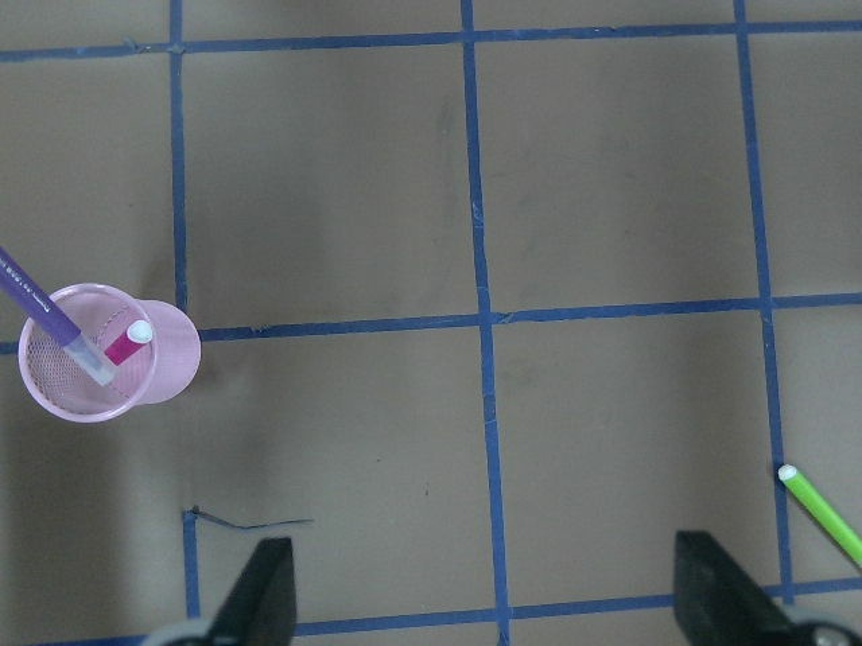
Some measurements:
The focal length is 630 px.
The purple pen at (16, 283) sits 12 in from the gripper's fingertips.
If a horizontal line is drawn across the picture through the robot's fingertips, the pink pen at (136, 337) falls above it.
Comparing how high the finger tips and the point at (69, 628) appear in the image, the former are higher.
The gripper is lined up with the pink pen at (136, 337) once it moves 8 in left and 1 in up.
